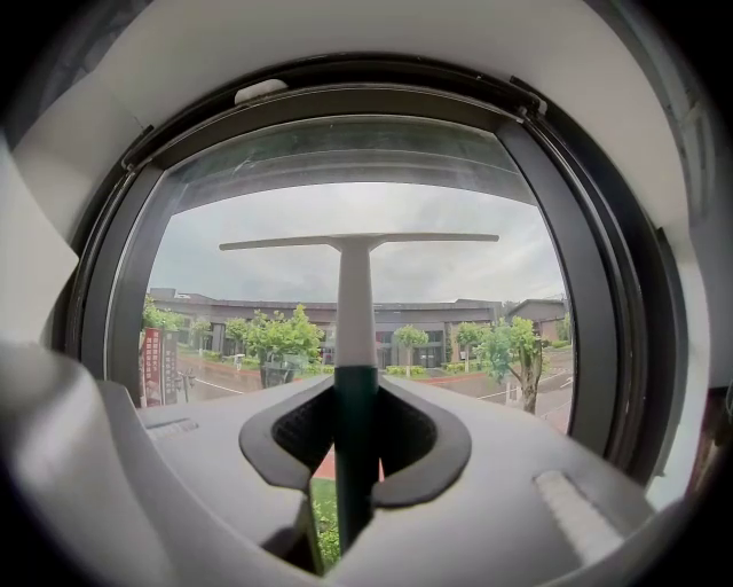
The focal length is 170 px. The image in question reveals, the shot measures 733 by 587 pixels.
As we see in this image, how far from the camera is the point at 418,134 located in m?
0.213

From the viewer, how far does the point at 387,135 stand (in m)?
0.216

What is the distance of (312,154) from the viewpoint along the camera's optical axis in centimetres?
21.6

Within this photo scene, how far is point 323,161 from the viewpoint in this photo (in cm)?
21.3

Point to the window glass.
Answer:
[252, 287]

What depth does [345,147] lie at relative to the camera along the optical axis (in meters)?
0.214

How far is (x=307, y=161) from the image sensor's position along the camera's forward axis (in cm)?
21.4

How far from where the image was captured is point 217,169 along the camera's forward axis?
9.01 inches

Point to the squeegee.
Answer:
(356, 299)

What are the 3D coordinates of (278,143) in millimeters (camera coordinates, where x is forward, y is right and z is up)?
(224, -138, 245)

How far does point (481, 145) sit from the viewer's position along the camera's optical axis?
206mm

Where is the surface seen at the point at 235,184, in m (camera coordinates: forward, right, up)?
(0.224, -0.209, 0.175)

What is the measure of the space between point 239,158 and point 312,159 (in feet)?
0.500
